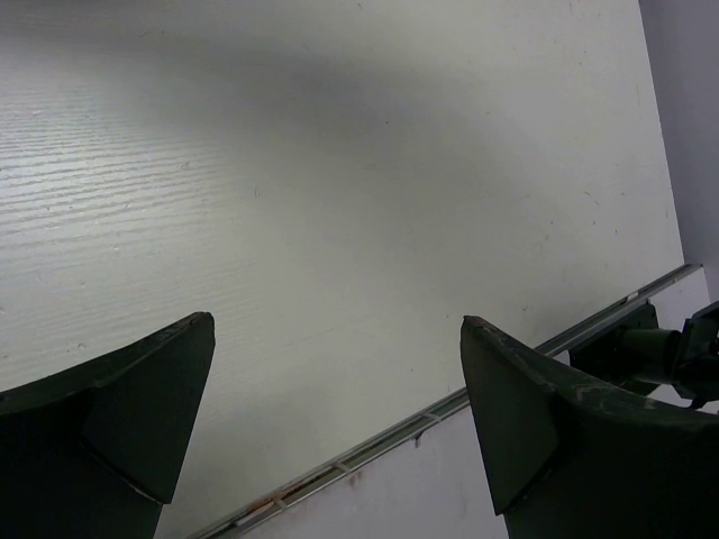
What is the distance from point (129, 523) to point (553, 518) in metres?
0.088

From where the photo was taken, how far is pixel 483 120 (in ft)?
1.427

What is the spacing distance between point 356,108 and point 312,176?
0.073 m

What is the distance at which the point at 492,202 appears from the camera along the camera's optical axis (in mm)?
435

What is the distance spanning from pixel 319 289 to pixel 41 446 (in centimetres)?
26.0

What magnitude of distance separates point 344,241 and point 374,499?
0.201 meters

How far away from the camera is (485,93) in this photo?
1.441 feet

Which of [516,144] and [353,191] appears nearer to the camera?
[353,191]

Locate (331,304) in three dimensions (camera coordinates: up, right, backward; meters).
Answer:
(-0.023, -0.014, -0.332)

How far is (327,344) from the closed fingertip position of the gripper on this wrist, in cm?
18.4

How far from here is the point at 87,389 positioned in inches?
3.28

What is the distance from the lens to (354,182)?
348 millimetres

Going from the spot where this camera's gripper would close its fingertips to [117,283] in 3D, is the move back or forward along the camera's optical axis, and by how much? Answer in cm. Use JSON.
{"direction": "forward", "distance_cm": 10.6}

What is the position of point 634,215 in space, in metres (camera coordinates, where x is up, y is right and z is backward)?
(0.079, 0.382, -0.588)

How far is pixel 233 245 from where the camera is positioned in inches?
11.58

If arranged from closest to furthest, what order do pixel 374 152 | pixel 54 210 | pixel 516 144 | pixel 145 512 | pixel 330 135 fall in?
pixel 145 512 < pixel 54 210 < pixel 330 135 < pixel 374 152 < pixel 516 144

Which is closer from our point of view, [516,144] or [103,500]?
[103,500]

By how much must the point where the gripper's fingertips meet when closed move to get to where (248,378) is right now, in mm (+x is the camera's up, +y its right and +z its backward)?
(-54, -63, -146)

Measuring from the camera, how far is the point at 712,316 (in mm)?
440

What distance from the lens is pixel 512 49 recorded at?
46.7 centimetres

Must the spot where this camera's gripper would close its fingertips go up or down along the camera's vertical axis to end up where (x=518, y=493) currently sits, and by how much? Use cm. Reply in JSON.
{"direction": "down", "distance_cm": 3.2}

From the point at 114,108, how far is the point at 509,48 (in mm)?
396

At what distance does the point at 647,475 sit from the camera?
55mm

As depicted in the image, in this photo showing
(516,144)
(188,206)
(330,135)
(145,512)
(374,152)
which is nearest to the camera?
(145,512)

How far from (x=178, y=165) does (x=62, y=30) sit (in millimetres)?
93

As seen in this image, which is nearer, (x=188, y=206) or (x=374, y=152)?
(x=188, y=206)

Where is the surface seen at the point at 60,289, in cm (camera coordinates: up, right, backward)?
(-0.8, -16.0, -24.1)
